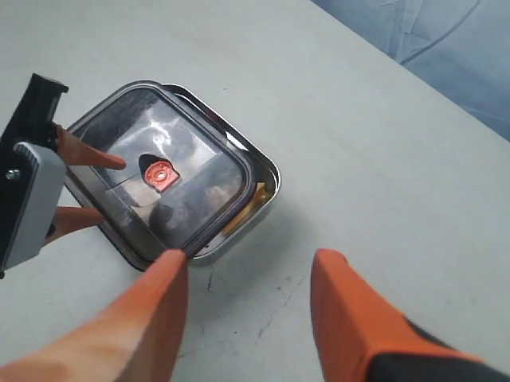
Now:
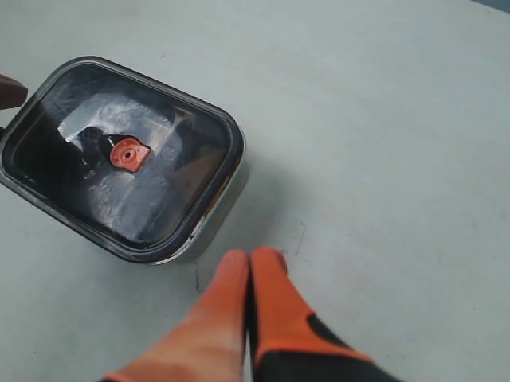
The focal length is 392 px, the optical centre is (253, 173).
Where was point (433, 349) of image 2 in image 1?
out of view
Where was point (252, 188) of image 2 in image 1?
[271, 219]
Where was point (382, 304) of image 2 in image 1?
hidden
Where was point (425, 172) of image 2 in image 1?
[416, 249]
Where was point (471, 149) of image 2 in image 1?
[456, 241]
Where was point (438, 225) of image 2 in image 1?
[417, 294]
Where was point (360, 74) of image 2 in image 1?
[382, 155]
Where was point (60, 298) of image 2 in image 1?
[81, 265]
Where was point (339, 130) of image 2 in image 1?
[355, 195]
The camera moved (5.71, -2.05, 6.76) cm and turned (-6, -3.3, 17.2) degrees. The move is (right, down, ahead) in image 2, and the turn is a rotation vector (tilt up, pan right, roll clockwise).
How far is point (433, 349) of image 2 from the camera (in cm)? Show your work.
Same point in image 1: out of view, so can't triangulate
Depth by eye ≈ 30.6 cm
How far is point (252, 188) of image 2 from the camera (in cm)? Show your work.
Same point in image 1: (271, 219)
Lens distortion: small
Without the rotation = (271, 219) rotated by (6, 3.3, -17.2) degrees = (300, 168)
Disparity in x = 300 - 252 = 48 px
Pixels from centre = 300 - 253 = 47 px
Depth = (focal length · move right - pixels from centre · move ahead) / disparity = (392 · 5.71 - 47 · 6.76) / 48 = (2238.32 - 317.72) / 48 = 1920.6 / 48 = 40.0 cm
